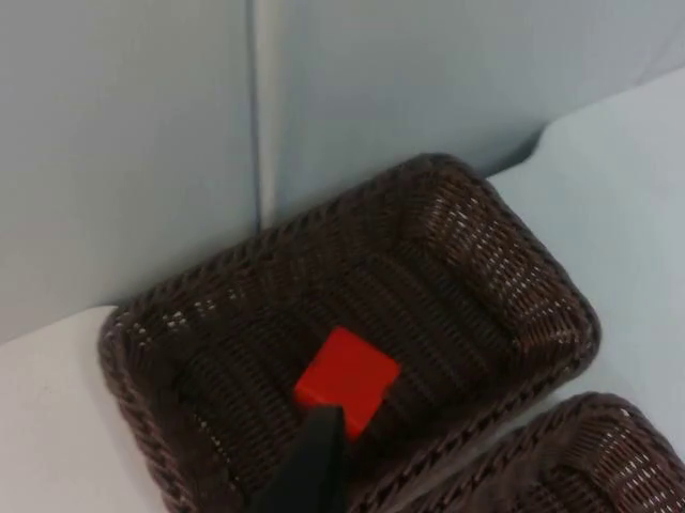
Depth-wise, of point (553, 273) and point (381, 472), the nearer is point (381, 472).
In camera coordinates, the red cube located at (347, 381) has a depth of 40.3 cm.
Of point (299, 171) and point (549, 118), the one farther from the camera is point (549, 118).
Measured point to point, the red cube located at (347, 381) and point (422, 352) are 8.7 cm apart.
